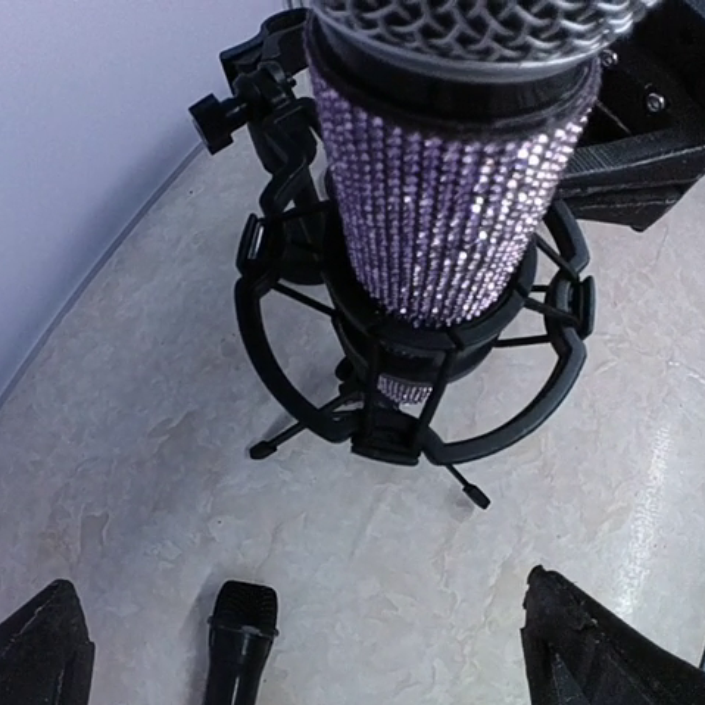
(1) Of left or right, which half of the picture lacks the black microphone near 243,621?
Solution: right
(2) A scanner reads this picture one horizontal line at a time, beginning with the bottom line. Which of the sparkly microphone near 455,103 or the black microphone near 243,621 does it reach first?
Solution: the black microphone
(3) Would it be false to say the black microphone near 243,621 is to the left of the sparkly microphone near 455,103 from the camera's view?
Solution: no
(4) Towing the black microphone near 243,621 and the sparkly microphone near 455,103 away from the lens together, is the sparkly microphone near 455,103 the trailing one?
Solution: yes
